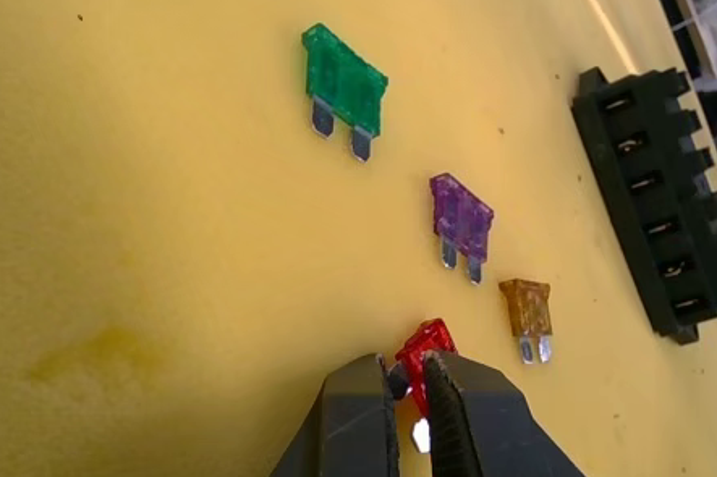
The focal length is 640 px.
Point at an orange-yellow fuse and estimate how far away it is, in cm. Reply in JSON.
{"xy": [523, 308], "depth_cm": 15.0}
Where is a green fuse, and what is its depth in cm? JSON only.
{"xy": [343, 83], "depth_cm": 11.8}
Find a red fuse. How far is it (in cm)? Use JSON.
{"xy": [428, 341], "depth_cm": 11.3}
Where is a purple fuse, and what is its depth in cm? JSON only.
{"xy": [460, 217], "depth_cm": 13.9}
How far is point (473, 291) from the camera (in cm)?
14.1
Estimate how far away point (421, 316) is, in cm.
12.2
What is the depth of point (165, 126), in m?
0.088
